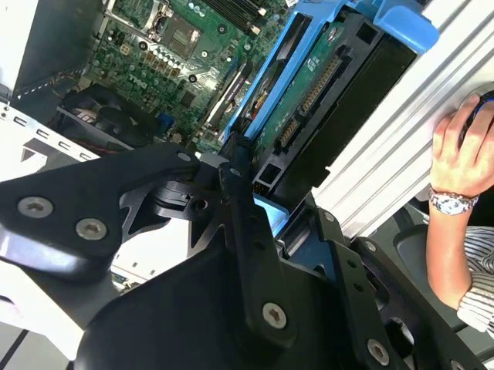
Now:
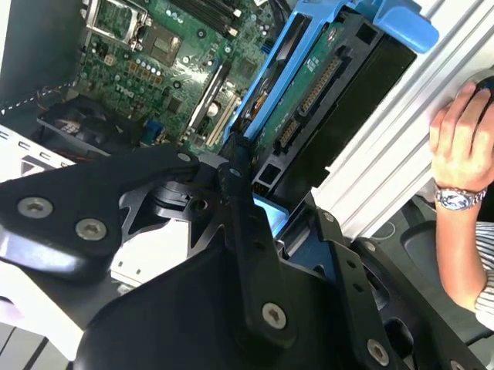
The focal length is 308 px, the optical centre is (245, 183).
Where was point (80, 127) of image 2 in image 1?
[97, 117]
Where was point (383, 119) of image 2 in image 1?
[390, 124]
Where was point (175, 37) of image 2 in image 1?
[195, 30]
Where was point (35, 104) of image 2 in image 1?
[49, 90]
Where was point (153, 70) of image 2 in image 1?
[170, 62]
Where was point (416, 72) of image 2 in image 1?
[424, 82]
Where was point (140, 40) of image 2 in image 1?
[159, 31]
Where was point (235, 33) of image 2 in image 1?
[257, 31]
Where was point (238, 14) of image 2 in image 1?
[262, 12]
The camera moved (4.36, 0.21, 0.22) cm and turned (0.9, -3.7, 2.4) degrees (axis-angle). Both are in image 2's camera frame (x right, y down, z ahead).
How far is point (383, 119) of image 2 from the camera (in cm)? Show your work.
In image 1: (390, 124)
Lens distortion: small
Without the rotation = (390, 124) rotated by (-0.9, 3.7, -2.4) degrees = (412, 121)
Parallax in x = 412 - 383 = 29 px
Pixels from centre = 412 - 245 = 167 px
Depth = (focal length * move right - pixels from centre * move ahead) / parallax = (308 * 4.36 - 167 * 0.22) / 29 = (1342.88 - 36.74) / 29 = 1306.14 / 29 = 45.0 cm
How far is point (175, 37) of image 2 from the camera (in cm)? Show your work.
In image 1: (195, 30)
Lens distortion: small
Without the rotation = (195, 30) rotated by (-0.9, 3.7, -2.4) degrees = (209, 39)
Parallax in x = 209 - 175 = 34 px
Pixels from centre = 209 - 245 = -36 px
Depth = (focal length * move right - pixels from centre * move ahead) / parallax = (308 * 4.36 - (-36) * 0.22) / 34 = (1342.88 - (-7.92)) / 34 = 1350.8 / 34 = 39.7 cm
